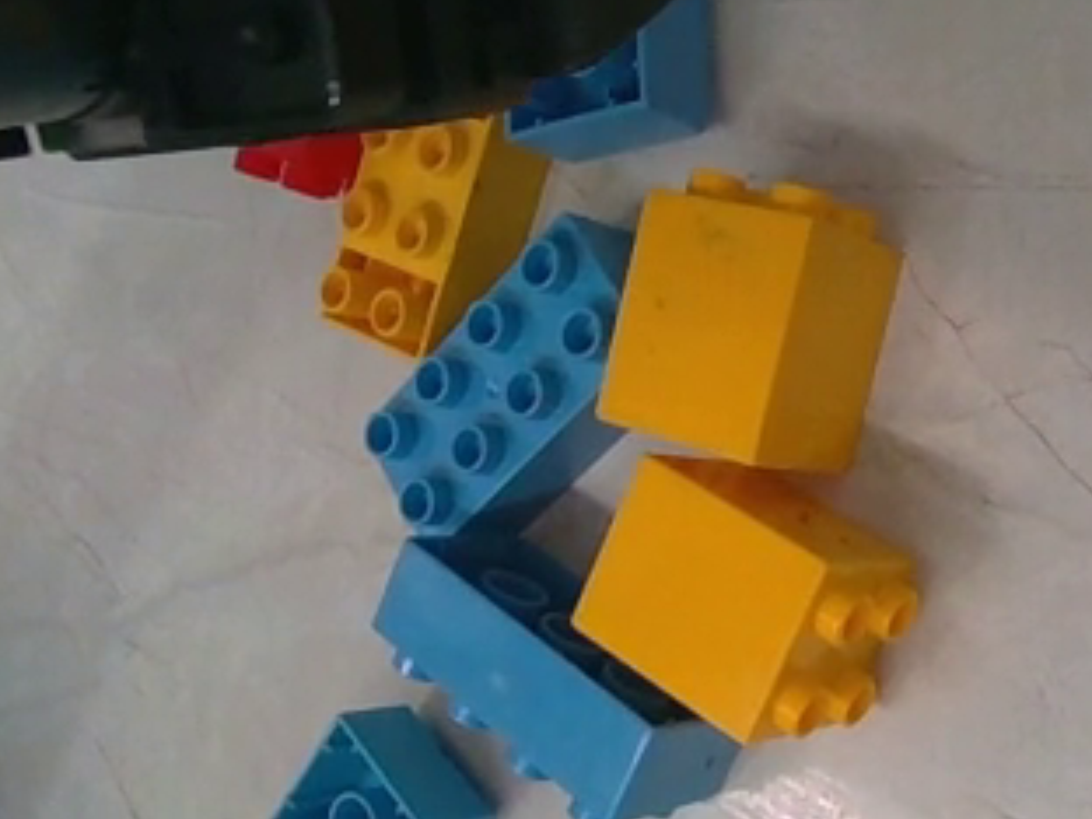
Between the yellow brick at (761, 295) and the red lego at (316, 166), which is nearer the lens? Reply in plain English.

Of the two, the red lego at (316, 166) and the yellow brick at (761, 295), the one nearest the camera is the yellow brick.

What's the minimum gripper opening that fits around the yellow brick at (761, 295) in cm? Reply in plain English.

Measured across, the yellow brick at (761, 295) comes to 4.2 cm.

